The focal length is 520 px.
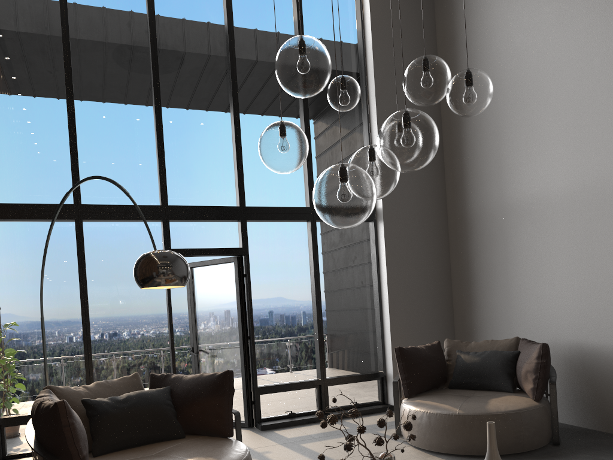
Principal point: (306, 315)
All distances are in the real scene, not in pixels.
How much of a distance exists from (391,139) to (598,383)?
157 inches

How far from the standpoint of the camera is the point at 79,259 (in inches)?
207

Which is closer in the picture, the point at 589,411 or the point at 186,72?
the point at 589,411

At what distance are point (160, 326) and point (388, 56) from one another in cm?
428

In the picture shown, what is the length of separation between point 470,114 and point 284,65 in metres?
0.79

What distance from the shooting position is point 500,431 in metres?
4.26

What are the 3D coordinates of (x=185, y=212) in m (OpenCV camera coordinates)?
(-1.31, -1.11, 5.67)

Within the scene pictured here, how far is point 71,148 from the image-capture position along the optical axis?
5.26 m

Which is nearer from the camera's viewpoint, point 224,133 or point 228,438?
point 228,438

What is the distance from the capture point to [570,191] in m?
5.02

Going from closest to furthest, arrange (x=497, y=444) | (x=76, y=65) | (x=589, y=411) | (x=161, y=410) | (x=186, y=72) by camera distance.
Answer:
(x=161, y=410) → (x=497, y=444) → (x=589, y=411) → (x=76, y=65) → (x=186, y=72)

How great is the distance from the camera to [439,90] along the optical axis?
2366mm

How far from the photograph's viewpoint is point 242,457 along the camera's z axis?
3.46 metres

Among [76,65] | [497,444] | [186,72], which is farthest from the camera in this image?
[186,72]

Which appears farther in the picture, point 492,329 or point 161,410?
point 492,329

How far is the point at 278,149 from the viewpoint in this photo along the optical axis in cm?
236

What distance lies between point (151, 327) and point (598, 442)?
4.43 m

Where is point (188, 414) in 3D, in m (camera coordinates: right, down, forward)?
(-0.89, 0.75, 3.94)

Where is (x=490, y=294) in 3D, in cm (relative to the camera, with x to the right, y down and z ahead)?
(215, -24, 612)

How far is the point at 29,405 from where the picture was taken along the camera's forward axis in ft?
17.0

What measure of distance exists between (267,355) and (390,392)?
1.62 meters

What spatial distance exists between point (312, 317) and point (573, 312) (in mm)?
2813

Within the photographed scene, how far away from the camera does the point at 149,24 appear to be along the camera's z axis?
18.2 ft
